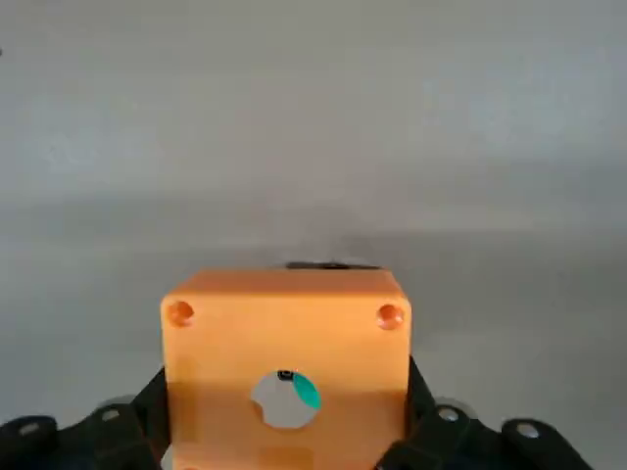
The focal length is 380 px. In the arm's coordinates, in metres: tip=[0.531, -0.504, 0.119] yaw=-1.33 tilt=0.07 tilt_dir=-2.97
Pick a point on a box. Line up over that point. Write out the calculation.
Box: pixel (283, 338)
Going straight down, the gripper lands at: (295, 363)
Gap right in the picture ≈ 0.000 m
Gap up in the picture ≈ 0.029 m
Picture right, in the arm's axes = (cos(yaw), sin(yaw)) = (cos(-1.33), sin(-1.33)) = (0.238, -0.971)
Picture up, in the arm's axes = (-sin(yaw), cos(yaw)) = (0.971, 0.238)
Move = gap right × picture right + gap up × picture up = 0.000 × (0.238, -0.971) + 0.029 × (0.971, 0.238) = (0.028, 0.007) m
Goal = tip + move = (0.531, -0.504) + (0.028, 0.007) = (0.559, -0.497) m
Length of the move = √(0.028² + 0.007²) = 0.029 m
Lined up already (within 0.02 m)? 0.029 ≥ 0.02, so no
